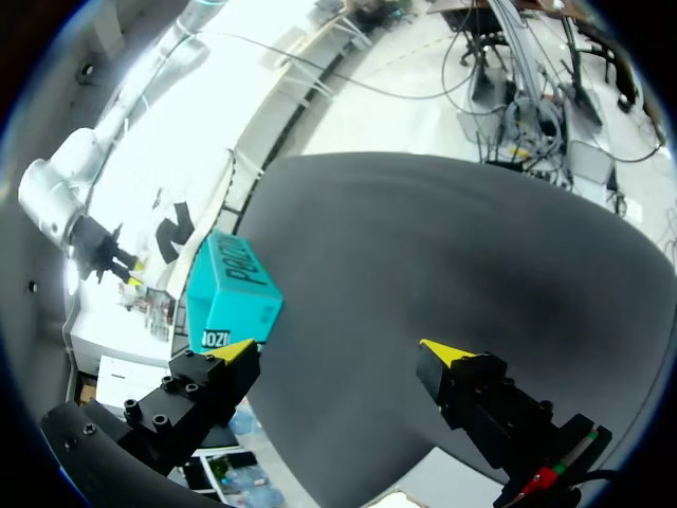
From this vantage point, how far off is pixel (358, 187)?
16.6 in

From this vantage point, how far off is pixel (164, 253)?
11.3 in

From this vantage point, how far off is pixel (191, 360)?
2.6 in

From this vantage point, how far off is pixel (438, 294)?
10.4 in

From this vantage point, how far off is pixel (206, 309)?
27.6 in

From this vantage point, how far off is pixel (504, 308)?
7.9 in

